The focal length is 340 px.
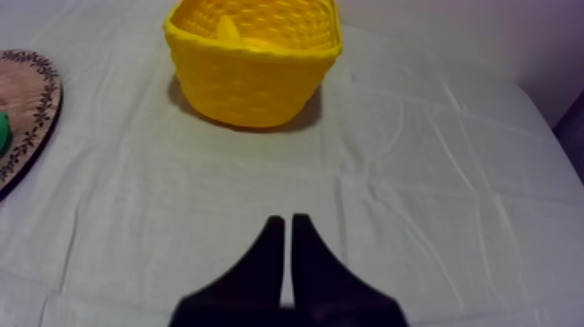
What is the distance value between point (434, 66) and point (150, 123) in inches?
19.16

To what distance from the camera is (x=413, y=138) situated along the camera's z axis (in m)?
0.401

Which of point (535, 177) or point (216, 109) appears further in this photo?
point (535, 177)

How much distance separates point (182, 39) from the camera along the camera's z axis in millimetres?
259

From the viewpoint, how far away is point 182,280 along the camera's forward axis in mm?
225

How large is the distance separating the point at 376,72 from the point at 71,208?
1.420ft

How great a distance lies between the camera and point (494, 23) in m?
0.557

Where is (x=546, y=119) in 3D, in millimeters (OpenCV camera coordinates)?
(650, -120, 721)

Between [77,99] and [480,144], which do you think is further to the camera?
[480,144]

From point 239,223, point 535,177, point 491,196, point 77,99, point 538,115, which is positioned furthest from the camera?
point 538,115

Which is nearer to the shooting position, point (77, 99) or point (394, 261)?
point (394, 261)

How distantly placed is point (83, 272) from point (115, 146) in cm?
12.8

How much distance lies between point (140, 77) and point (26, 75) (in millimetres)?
158

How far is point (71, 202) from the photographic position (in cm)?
23.6

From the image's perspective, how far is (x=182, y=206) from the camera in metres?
0.265

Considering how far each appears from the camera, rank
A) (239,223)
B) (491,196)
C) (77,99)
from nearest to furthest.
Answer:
(239,223)
(77,99)
(491,196)

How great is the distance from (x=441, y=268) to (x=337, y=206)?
0.377 ft

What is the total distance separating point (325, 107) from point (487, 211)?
0.756 feet

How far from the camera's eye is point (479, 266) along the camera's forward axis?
0.973 feet

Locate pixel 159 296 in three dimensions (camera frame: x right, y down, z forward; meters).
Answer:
(-0.101, 0.093, 0.212)

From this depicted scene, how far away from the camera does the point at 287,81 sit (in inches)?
11.44

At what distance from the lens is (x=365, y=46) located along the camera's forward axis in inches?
21.17

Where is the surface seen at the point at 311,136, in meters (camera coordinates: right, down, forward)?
(0.010, -0.029, 0.357)
